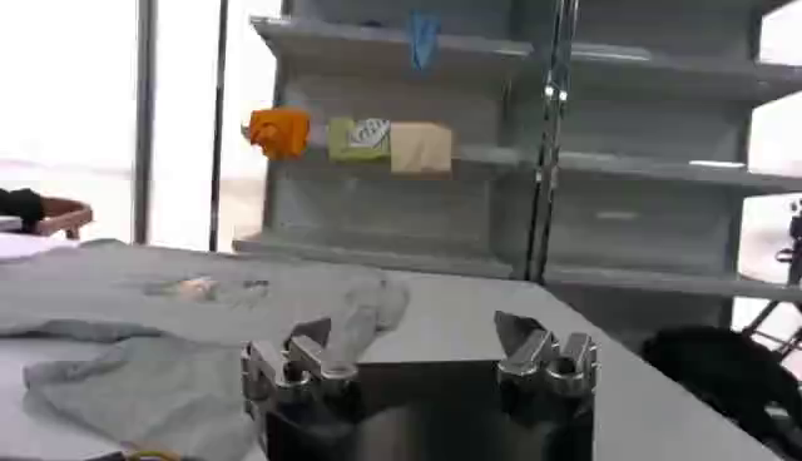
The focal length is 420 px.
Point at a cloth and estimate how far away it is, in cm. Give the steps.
Pixel: (421, 142)
Edge pixels: (391, 148), (451, 148)
Size in the image = 451 − 391 = 60 px
Real size ≈ 18.6 cm
Depth = focal length × real size / size in the image = 420 × 18.6 / 60 = 130.2 cm
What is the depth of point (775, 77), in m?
1.30
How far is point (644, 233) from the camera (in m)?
1.60
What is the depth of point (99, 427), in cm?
24.3
